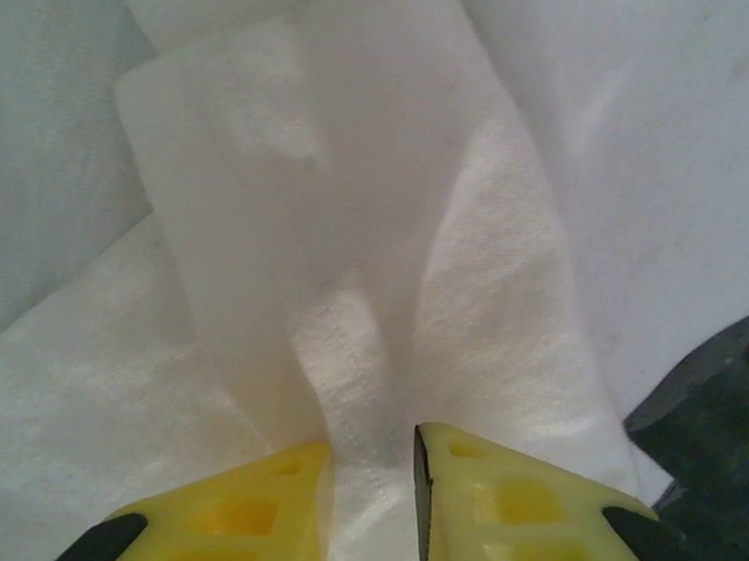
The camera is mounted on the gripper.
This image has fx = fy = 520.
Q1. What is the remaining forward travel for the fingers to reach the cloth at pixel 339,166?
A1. 1.4 centimeters from the fingertips.

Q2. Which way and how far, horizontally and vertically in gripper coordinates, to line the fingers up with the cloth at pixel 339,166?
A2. The gripper should go 0.6 centimeters to the left and 4.9 centimeters up.

